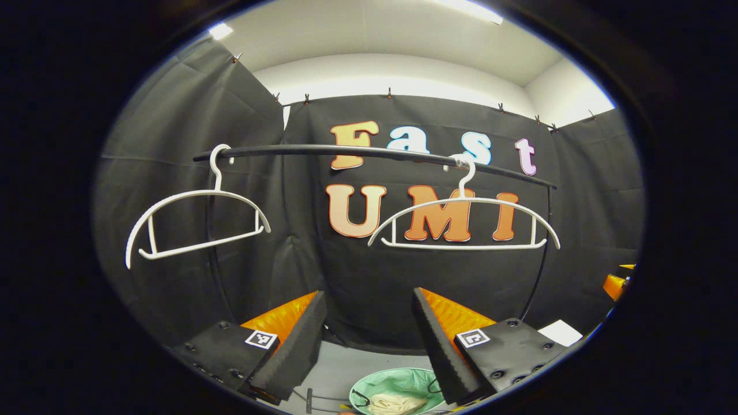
> From where this photo was taken, how far away is the surface at <444, 143>?
88.4 cm.
> I'm wondering how far the surface at <358, 227> is from the surface at <522, 168>.
103.1 cm.
> How far is the surface at <292, 266> to the surface at <230, 202>?
53.2 cm.
> what is distance of the surface at <230, 202> to the camera
63.1 cm.
